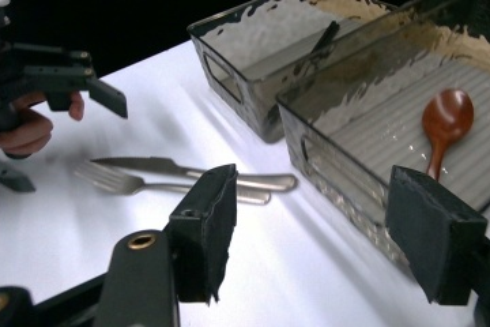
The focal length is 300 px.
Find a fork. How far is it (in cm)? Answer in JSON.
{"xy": [112, 180], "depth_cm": 30.4}
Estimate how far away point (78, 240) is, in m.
0.26
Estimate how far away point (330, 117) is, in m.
0.28
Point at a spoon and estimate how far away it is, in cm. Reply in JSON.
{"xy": [448, 112], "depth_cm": 26.2}
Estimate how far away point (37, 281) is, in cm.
24.3
